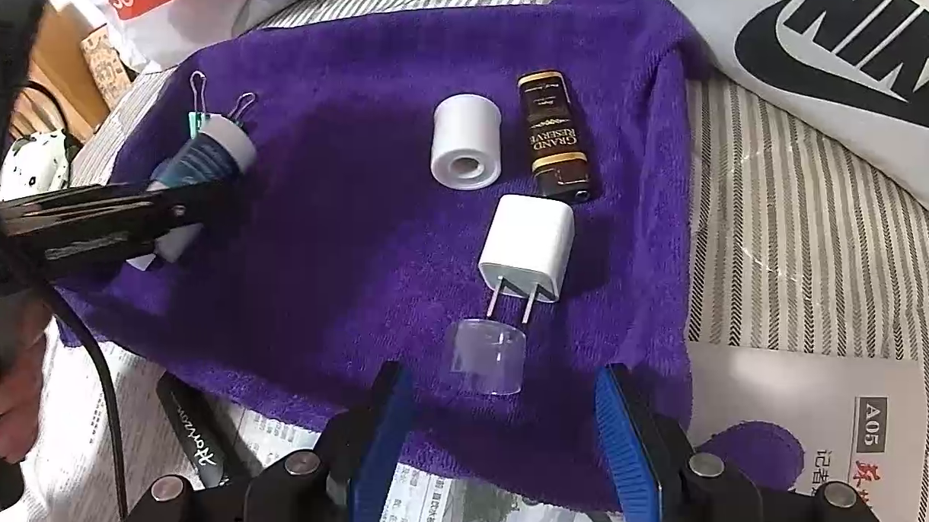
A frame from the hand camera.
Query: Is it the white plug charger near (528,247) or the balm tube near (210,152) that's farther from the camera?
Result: The balm tube
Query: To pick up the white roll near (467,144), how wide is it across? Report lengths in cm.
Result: 2.8 cm
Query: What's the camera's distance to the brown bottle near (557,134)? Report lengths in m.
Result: 0.199 m
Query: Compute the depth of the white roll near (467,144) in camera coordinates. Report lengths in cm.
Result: 18.2 cm
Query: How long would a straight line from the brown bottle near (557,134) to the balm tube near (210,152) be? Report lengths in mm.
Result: 169 mm
